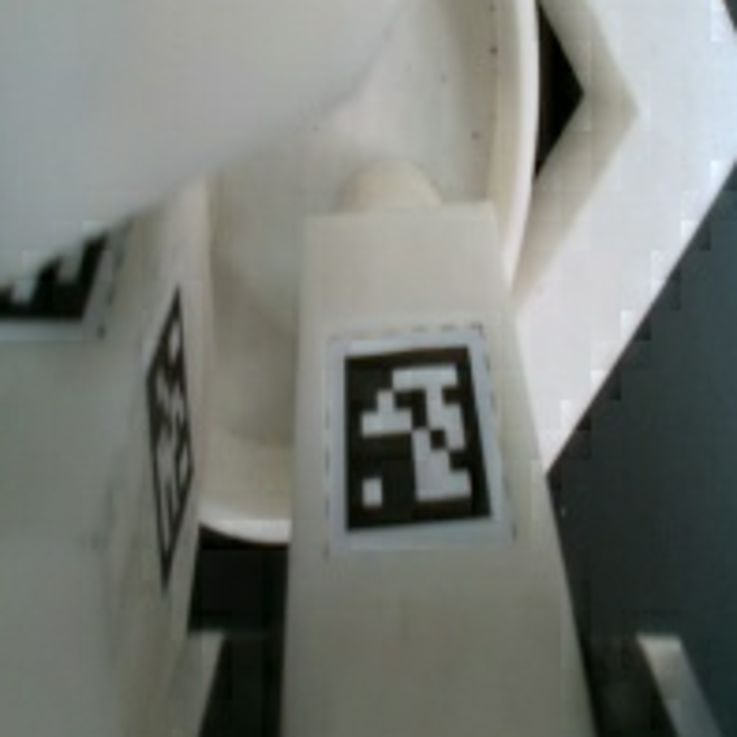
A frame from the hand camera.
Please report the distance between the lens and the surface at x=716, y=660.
179 mm
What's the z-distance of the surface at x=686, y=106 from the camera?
120 mm
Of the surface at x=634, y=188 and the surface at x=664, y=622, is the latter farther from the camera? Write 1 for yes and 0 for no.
1
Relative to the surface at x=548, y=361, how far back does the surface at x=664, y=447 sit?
38 mm
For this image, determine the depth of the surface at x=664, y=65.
118 mm
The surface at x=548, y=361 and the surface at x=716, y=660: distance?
99 mm
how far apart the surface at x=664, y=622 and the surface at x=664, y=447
32 mm
